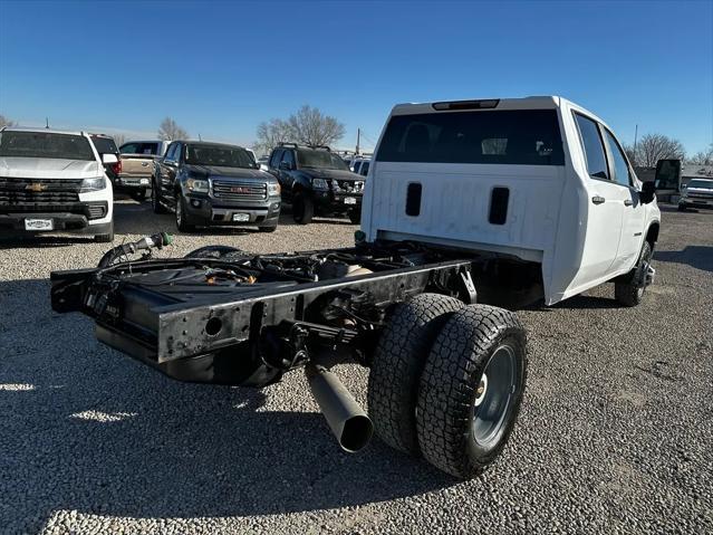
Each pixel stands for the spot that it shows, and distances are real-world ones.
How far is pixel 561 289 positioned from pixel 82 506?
3.61m

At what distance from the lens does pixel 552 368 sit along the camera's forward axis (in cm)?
449

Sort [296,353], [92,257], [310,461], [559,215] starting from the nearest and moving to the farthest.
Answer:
[296,353], [310,461], [559,215], [92,257]

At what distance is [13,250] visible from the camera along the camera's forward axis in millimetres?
7717

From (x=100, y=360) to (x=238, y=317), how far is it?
7.60ft

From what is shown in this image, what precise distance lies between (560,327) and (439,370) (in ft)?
11.7

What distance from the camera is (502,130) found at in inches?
178

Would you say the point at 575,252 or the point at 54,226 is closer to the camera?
the point at 575,252

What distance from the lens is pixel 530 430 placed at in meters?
3.39

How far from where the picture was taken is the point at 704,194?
28.1 m

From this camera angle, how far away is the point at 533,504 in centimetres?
263

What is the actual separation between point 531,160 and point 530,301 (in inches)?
54.2

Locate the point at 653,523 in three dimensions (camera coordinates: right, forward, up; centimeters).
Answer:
(143, 254, -123)

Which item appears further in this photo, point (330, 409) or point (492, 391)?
point (492, 391)

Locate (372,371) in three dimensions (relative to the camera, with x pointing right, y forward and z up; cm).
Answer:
(8, 272, -54)

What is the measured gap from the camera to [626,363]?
4.71 meters

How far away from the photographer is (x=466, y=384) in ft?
8.40

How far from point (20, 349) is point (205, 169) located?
6865 millimetres

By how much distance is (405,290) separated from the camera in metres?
3.31

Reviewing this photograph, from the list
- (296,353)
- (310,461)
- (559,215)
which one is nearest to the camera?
(296,353)

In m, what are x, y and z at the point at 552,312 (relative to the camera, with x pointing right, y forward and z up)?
(2.35, 6.29, -0.53)

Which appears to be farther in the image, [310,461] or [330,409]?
[310,461]

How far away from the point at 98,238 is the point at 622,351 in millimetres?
7758
